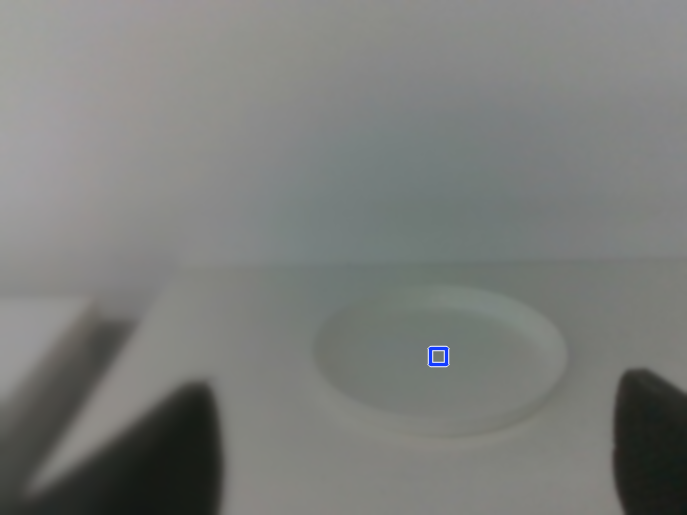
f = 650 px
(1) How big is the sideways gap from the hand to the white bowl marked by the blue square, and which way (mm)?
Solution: 28mm to the right
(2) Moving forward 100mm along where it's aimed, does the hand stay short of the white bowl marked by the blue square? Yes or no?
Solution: yes
